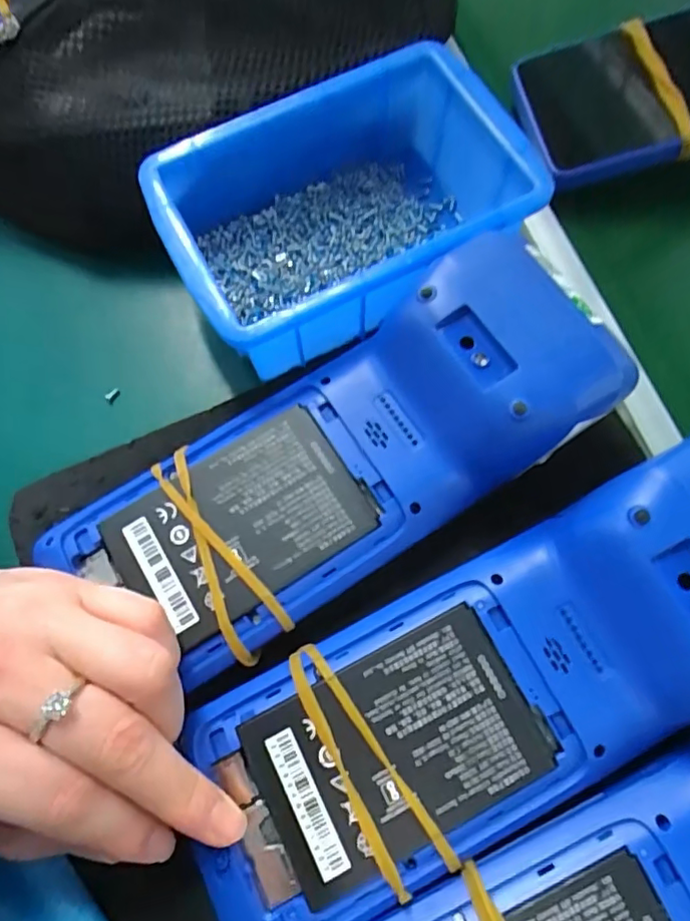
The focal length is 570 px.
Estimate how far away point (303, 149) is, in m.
0.22
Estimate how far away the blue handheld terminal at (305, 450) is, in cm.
21.2
